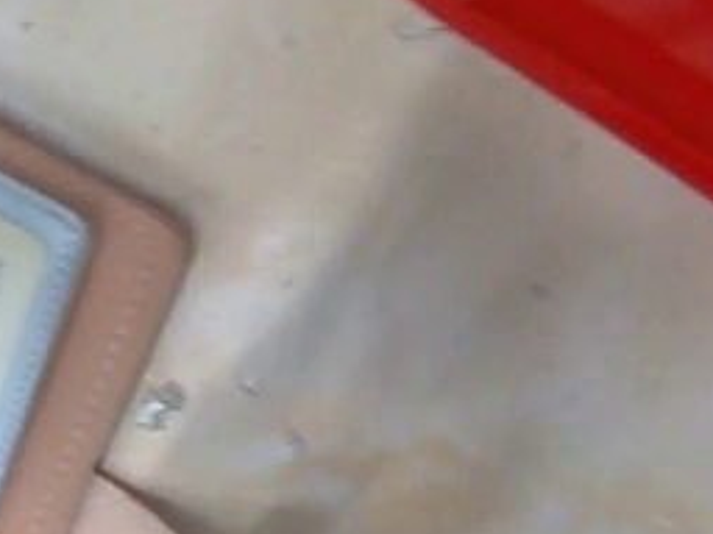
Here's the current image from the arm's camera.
Can you tell how far the spot at pixel (641, 57) is from the camera? Tell me briefly. Relative to the camera, the spot at pixel (641, 57) sits at a depth of 11.5 cm.
Depth to the spot at pixel (703, 457), please. Tell me briefly. The spot at pixel (703, 457) lies at roughly 15.6 cm from the camera.
How far does the camera sit from the spot at pixel (213, 343)? Tell me briefly. The spot at pixel (213, 343) is at a depth of 16.7 cm.
Check: the spot at pixel (460, 162) nearer than 7 cm to camera? Reply YES or NO. NO
Need depth of the spot at pixel (332, 415) from the camera. Tell me briefly. The z-distance from the camera to the spot at pixel (332, 415) is 16.5 cm.
